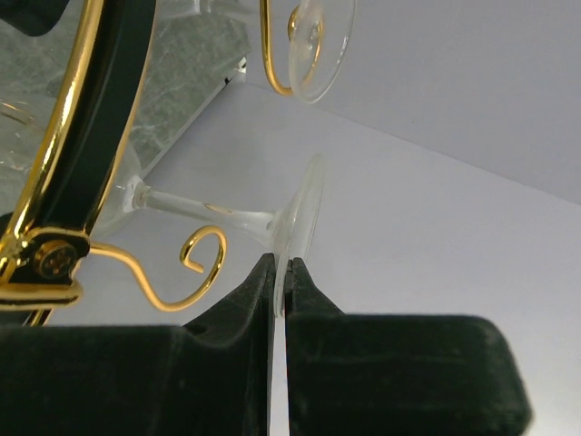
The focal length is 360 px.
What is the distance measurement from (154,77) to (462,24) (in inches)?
13.87

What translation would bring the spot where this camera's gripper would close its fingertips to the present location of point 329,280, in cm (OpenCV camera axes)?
(4.3, 6.3, 29.1)

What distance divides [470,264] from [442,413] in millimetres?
450

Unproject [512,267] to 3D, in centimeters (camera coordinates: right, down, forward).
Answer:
(25.7, 6.2, 42.3)

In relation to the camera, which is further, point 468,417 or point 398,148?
point 398,148

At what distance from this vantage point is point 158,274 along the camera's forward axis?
0.463m

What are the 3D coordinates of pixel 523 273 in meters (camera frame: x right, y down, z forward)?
(0.268, 0.069, 0.419)

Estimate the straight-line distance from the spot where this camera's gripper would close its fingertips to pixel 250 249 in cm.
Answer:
32.7

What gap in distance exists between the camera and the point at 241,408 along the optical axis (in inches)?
2.35

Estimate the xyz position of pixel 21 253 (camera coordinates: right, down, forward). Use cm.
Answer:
(-5.5, 0.8, 7.1)

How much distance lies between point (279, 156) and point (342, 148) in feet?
0.310

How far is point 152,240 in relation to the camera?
48.5 centimetres

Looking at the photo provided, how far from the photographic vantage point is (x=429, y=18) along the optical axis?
376 mm

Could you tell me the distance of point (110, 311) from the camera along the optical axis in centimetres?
44.6

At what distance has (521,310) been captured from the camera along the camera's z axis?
401mm

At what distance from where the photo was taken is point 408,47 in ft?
1.362

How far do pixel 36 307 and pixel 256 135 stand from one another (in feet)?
1.634

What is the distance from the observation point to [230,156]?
21.22 inches

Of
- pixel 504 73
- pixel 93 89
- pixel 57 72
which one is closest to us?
pixel 93 89

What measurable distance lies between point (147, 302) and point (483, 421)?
475mm

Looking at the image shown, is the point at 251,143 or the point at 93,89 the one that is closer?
the point at 93,89

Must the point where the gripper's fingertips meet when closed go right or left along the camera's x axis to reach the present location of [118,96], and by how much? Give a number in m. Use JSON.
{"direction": "left", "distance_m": 0.038}

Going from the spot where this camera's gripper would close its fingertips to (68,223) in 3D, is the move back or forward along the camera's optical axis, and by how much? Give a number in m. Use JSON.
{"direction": "back", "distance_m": 0.071}

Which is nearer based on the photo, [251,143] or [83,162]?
[83,162]

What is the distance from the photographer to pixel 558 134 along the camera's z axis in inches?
15.60

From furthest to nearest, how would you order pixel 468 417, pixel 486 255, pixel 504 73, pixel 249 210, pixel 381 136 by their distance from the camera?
1. pixel 381 136
2. pixel 249 210
3. pixel 486 255
4. pixel 504 73
5. pixel 468 417

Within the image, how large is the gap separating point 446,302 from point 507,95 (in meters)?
0.244
